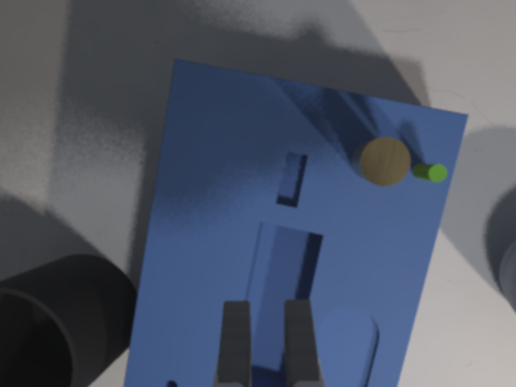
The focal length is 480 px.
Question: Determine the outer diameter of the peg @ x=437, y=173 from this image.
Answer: 0.8 centimeters

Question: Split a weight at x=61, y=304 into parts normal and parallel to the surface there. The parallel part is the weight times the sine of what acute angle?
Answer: 90 degrees

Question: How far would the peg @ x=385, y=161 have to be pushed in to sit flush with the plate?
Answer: 6.3 centimeters

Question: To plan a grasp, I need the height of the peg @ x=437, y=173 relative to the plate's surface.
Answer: 4.0 centimeters

